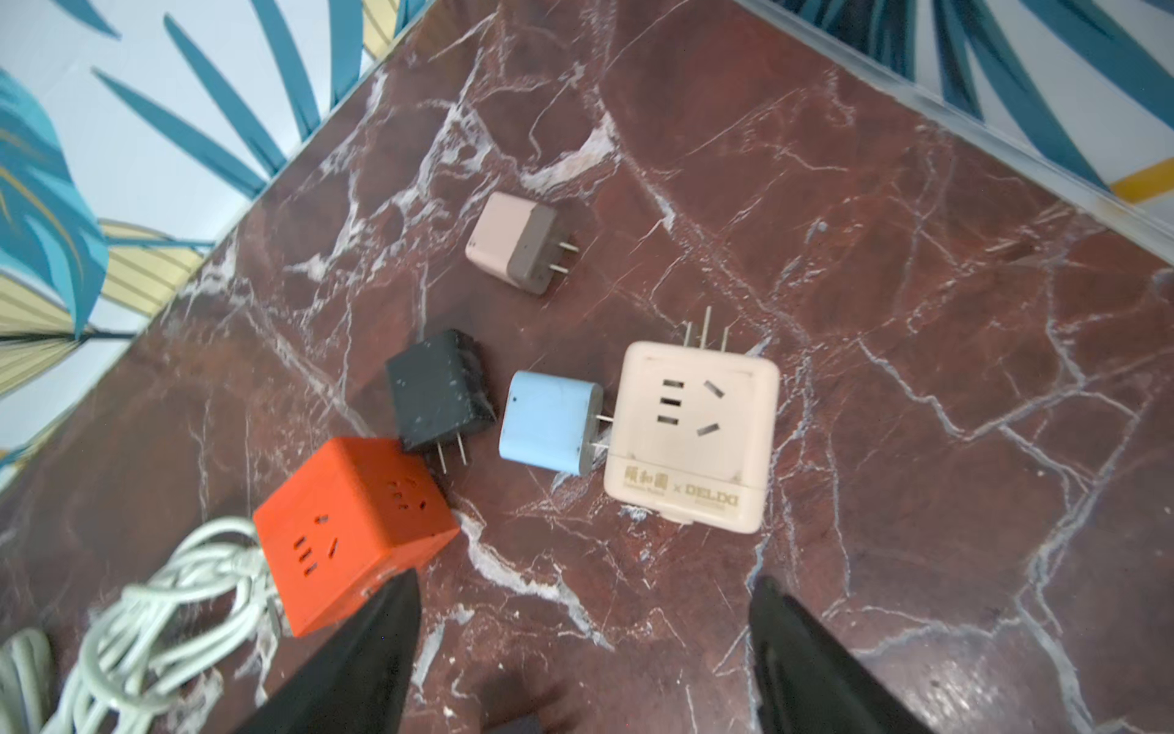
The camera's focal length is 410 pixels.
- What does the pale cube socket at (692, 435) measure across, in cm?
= 5.6
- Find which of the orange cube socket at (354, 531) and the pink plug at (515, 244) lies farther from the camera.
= pink plug
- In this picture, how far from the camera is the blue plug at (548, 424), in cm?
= 19.7
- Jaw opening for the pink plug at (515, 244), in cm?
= 5.1
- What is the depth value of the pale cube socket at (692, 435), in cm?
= 14.9
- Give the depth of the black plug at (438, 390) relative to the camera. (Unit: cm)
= 21.8
